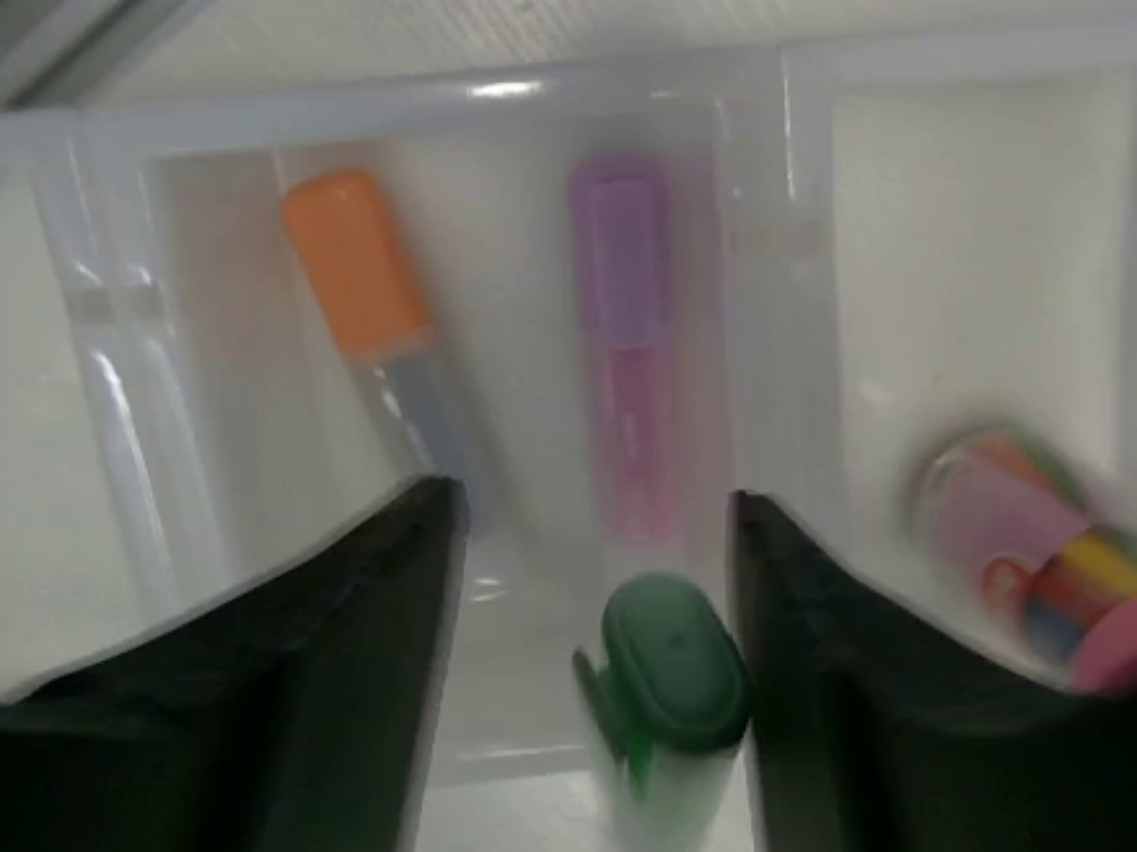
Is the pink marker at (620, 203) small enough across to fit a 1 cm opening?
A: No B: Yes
A
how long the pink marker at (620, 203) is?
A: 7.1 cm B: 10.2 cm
B
